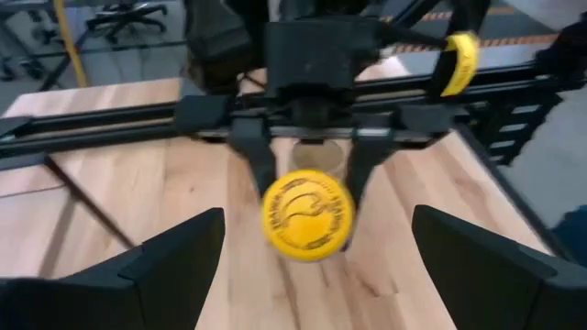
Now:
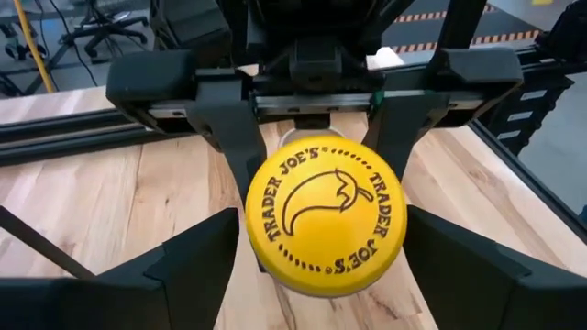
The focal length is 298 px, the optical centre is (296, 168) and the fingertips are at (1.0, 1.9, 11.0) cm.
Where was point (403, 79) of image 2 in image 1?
[376, 119]
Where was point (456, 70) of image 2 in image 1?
[405, 123]
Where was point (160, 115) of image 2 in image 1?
[204, 135]
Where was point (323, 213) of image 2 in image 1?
[302, 217]
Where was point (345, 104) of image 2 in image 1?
[332, 135]
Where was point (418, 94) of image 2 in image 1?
[381, 135]
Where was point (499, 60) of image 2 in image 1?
[435, 117]
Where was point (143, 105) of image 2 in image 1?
[195, 130]
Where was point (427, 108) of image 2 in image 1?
[383, 147]
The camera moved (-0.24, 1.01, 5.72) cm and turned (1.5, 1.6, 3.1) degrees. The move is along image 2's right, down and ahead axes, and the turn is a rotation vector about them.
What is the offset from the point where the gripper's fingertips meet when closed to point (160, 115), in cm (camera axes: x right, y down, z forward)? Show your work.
Same point in image 1: (204, 135)
Lens distortion: small
Corrected for the turn = (204, 135) rotated by (-1.5, -1.6, -3.1) degrees = (194, 148)
Parallax in x = 194 - 160 = 34 px
Pixels from centre = 194 - 296 = -102 px
Depth = (focal length * move right - pixels from centre * move ahead) / parallax = (298 * (-0.24) - (-102) * 5.72) / 34 = (-71.52 - (-583.44)) / 34 = 511.92 / 34 = 15.1 cm
Right of the camera = (x - centre x) * depth / focal length = (160 - 296) * 15.1 / 298 = -6.9 cm
Down from the camera = (y - centre y) * depth / focal length = (115 - 168) * 15.1 / 298 = -2.7 cm
From the fingertips = (right, down, depth) - fingertips = (-6.9, -2.7, 15.1) - (1.0, 1.9, 11.0) = (-7.9, -4.6, 4.1) cm
Between the fingers? no
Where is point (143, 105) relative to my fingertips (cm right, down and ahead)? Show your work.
Same point in image 1: (195, 130)
Lens distortion: small
Corrected for the turn = (195, 130) rotated by (-1.5, -1.6, -3.1) degrees = (184, 143)
Parallax in x = 184 - 143 = 41 px
Pixels from centre = 184 - 296 = -112 px
Depth = (focal length * move right - pixels from centre * move ahead) / parallax = (298 * (-0.24) - (-112) * 5.72) / 41 = (-71.52 - (-640.64)) / 41 = 569.12 / 41 = 13.9 cm
Right of the camera = (x - centre x) * depth / focal length = (143 - 296) * 13.9 / 298 = -7.1 cm
Down from the camera = (y - centre y) * depth / focal length = (105 - 168) * 13.9 / 298 = -2.9 cm
From the fingertips = (right, down, depth) - fingertips = (-7.1, -2.9, 13.9) - (1.0, 1.9, 11.0) = (-8.1, -4.8, 2.9) cm
Between the fingers? no
